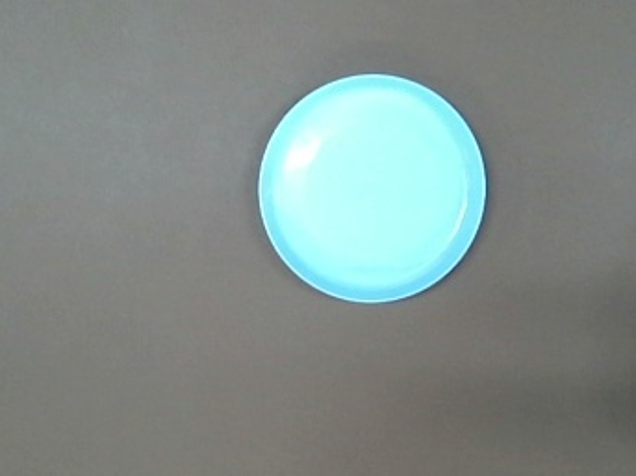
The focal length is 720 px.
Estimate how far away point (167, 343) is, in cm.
63.7
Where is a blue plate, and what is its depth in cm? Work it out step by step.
Location: (373, 178)
Endpoints: (372, 75), (372, 302)
Apparent span = 302 - 75 = 227 px
Real span ≈ 18.7 cm
Depth = focal length · real span / apparent span = 720 · 18.7 / 227 = 59.3 cm
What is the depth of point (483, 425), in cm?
62.9
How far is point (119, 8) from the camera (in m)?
0.602
